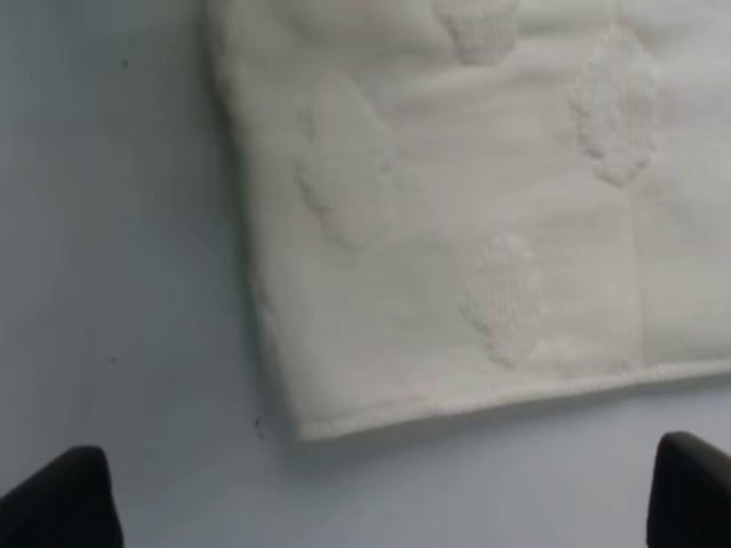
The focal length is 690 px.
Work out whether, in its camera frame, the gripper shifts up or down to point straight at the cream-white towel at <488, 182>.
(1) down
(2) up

2

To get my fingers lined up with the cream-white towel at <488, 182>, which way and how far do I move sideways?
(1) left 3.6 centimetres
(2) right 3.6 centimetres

2

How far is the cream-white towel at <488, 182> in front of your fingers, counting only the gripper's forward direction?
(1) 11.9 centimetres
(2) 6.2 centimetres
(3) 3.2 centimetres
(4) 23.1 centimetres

1

